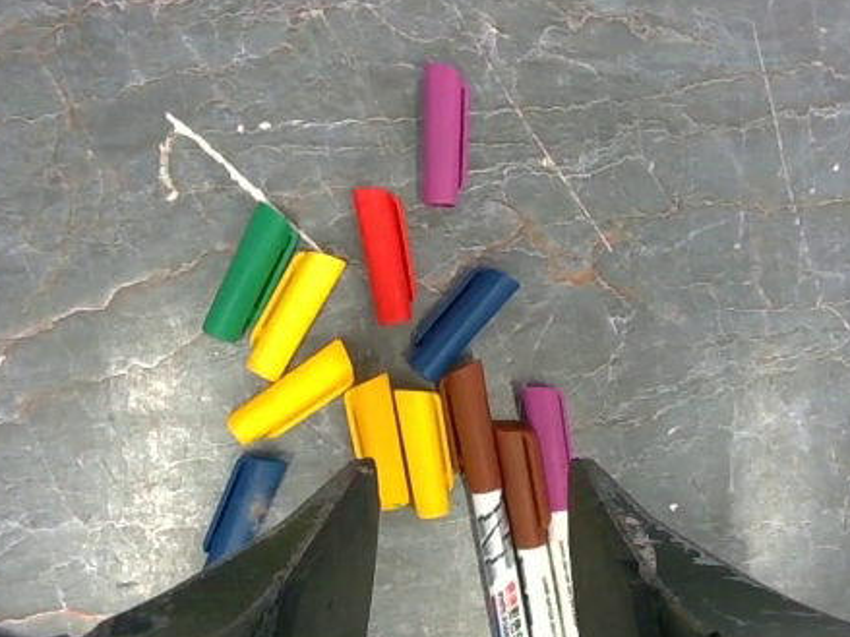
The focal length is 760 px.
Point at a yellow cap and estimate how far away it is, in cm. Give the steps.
Position in the image: (308, 281)
Edge pixels: (257, 372), (323, 253)
Size in the image = √((323 - 257)² + (372 - 253)²) = 136 px
Real size ≈ 4.0 cm
Depth = focal length · real size / size in the image = 760 · 4.0 / 136 = 22.4 cm
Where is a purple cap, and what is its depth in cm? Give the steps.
Position in the image: (446, 99)
Edge pixels: (444, 206), (447, 65)
Size in the image = √((447 - 444)² + (206 - 65)²) = 141 px
Real size ≈ 4.2 cm
Depth = focal length · real size / size in the image = 760 · 4.2 / 141 = 22.6 cm
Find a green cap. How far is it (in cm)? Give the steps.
Position in the image: (266, 248)
Edge pixels: (223, 339), (282, 215)
Size in the image = √((282 - 223)² + (339 - 215)²) = 137 px
Real size ≈ 4.0 cm
Depth = focal length · real size / size in the image = 760 · 4.0 / 137 = 22.2 cm
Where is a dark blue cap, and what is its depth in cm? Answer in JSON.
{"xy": [258, 475], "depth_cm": 22.6}
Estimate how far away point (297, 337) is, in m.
0.227
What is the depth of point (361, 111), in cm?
23.3
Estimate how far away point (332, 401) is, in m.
0.238
